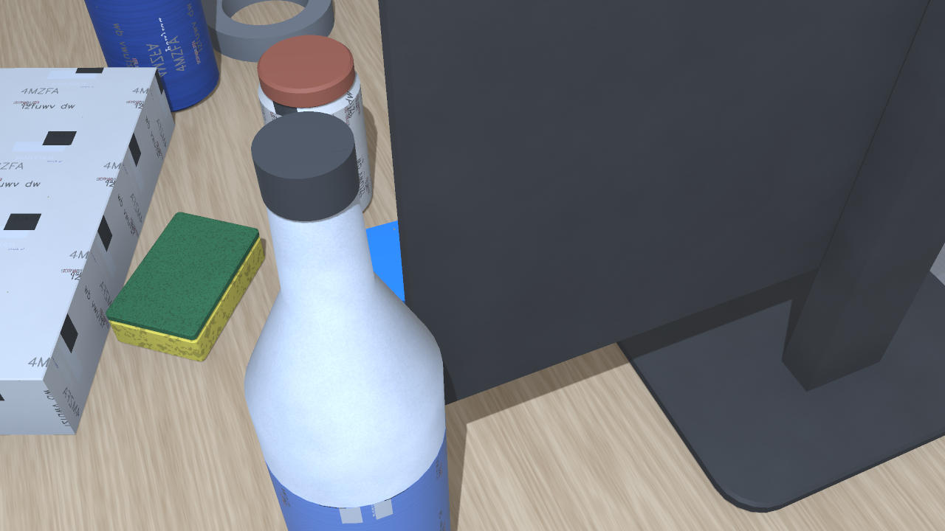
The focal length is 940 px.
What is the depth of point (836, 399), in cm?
55.9
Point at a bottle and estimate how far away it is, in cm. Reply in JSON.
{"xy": [340, 352], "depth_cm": 31.6}
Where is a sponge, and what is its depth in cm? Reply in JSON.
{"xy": [187, 286], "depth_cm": 59.5}
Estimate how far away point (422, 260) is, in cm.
37.4
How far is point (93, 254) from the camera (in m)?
0.58
